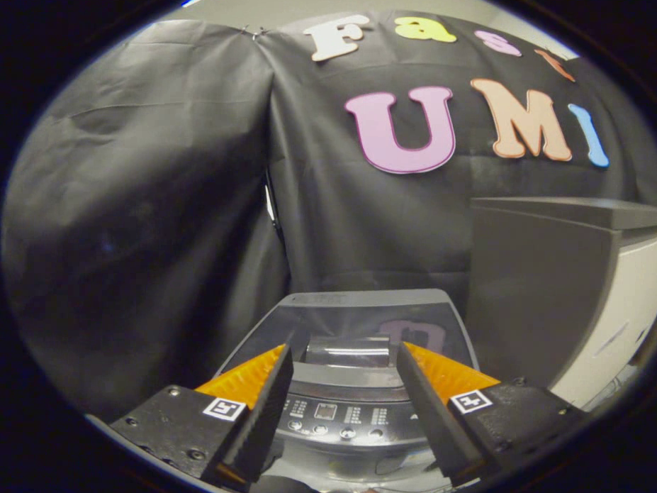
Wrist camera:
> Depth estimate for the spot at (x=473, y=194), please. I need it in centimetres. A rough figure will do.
Depth: 37 centimetres.
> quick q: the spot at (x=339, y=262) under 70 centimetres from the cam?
Yes.
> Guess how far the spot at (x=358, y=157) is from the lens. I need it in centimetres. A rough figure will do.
Depth: 45 centimetres.
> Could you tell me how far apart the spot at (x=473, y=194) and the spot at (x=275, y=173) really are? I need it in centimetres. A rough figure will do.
About 42 centimetres.
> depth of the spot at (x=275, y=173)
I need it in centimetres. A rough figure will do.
Its depth is about 49 centimetres.
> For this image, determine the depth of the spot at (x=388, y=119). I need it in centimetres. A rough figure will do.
It's 40 centimetres away.
